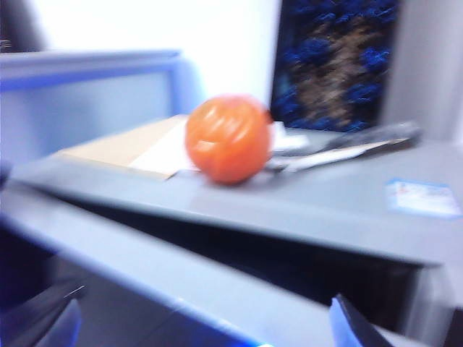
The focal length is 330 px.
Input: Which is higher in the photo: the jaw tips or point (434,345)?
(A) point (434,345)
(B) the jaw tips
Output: B
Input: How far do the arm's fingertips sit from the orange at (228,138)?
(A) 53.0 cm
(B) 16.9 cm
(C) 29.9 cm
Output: B
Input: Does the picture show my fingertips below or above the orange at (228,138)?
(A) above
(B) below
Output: B
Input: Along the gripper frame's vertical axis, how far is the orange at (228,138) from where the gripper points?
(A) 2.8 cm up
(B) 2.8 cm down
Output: B
